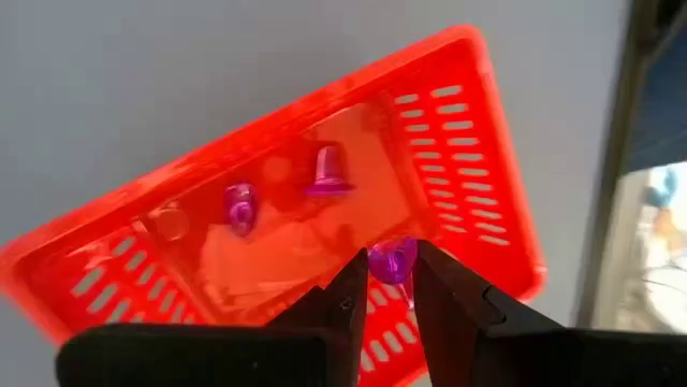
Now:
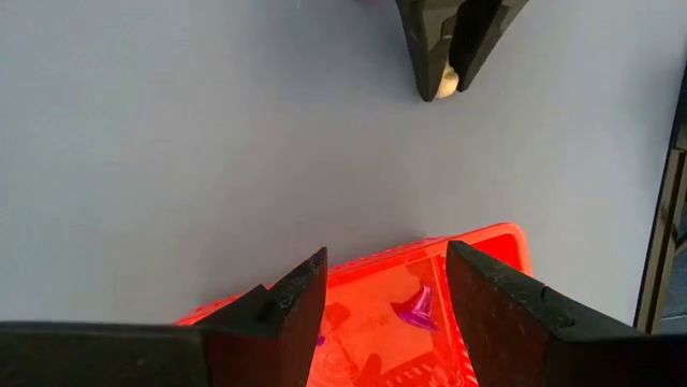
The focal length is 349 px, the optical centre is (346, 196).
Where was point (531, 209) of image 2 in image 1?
[492, 36]
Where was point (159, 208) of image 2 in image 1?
[38, 104]
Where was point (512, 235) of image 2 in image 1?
[468, 40]
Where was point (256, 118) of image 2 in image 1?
out of view
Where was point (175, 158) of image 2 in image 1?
[32, 34]
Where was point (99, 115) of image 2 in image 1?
out of view
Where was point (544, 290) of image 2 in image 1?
on the gripper
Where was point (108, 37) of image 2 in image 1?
out of view
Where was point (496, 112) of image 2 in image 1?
out of view
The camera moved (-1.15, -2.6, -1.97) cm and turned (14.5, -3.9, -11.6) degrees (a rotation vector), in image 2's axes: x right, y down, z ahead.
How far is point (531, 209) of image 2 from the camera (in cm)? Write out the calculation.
Match in image 1: (492, 36)
Lens distortion: small
With the camera's turn undone = (492, 36) rotated by (-14.5, 3.9, 11.6) degrees = (529, 162)
Parallax in y = 162 − 209 = -47 px
Pixels from centre = 162 − 196 = -34 px
Depth = (focal length × move down − pixels from centre × move ahead) / parallax = (349 × (-2.6) − (-34) × (-1.97)) / (-47) = (-907.4 − 66.98) / (-47) = -974.38 / (-47) = 20.7 cm
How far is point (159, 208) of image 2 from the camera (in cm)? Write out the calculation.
Match in image 1: (38, 104)
Lens distortion: small
With the camera's turn undone = (38, 104) rotated by (-14.5, 3.9, 11.6) degrees = (105, 145)
Parallax in y = 145 − 208 = -63 px
Pixels from centre = 145 − 196 = -51 px
Depth = (focal length × move down − pixels from centre × move ahead) / parallax = (349 × (-2.6) − (-51) × (-1.97)) / (-63) = (-907.4 − 100.47) / (-63) = -1007.87 / (-63) = 16.0 cm
